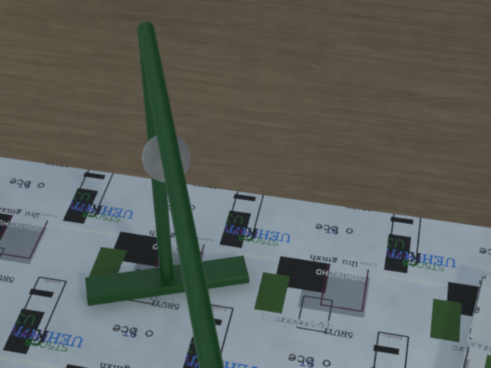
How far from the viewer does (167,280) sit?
37.70 inches

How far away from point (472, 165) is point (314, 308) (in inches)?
48.95

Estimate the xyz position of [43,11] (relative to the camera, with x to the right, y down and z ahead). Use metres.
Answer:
(-0.523, -0.446, 2.519)

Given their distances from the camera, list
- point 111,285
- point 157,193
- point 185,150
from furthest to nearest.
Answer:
point 111,285 > point 157,193 > point 185,150

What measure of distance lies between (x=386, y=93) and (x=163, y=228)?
1.461 m

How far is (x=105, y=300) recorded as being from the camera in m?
0.948

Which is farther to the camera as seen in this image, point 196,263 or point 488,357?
point 488,357

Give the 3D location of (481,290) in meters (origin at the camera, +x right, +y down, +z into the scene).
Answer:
(0.226, 0.103, 0.933)

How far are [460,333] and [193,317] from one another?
451 millimetres

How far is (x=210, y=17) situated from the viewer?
8.213ft

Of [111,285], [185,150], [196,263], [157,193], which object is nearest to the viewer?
[196,263]

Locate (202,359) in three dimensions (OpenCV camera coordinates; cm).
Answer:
(-2.4, 9.6, 52.9)

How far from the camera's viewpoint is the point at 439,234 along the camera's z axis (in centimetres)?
102.0

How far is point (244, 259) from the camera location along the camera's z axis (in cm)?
98.2

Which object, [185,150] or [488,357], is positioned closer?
[185,150]

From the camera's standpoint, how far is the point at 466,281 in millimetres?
975

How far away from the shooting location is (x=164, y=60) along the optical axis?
237.4 cm

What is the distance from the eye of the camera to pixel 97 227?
102.7cm

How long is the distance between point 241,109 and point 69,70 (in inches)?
17.25

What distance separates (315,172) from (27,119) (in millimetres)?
671

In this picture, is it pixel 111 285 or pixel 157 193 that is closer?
pixel 157 193

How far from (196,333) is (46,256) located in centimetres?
48.9

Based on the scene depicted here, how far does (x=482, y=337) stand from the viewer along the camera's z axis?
0.894 metres
